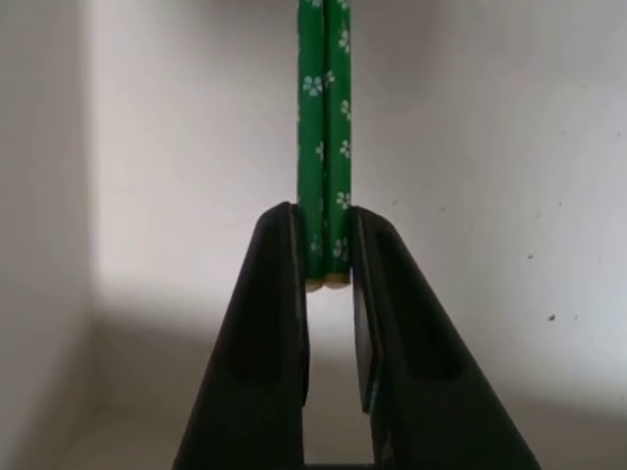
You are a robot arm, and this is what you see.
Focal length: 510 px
When the surface at x=425, y=68 and the surface at x=337, y=356 are compared by camera distance, the farther is the surface at x=337, y=356.
When the surface at x=39, y=39 and the surface at x=105, y=124 are compared by camera distance, the farther is the surface at x=105, y=124.
distance from the surface at x=577, y=262 to the surface at x=337, y=356 is roughly 10.6 cm
The surface at x=577, y=262 sits 21.5 cm from the camera.
Looking through the camera, the surface at x=549, y=293 is about 22.0 cm away.
Straight-line distance, the surface at x=39, y=39 to the surface at x=118, y=102: 4.0 cm.
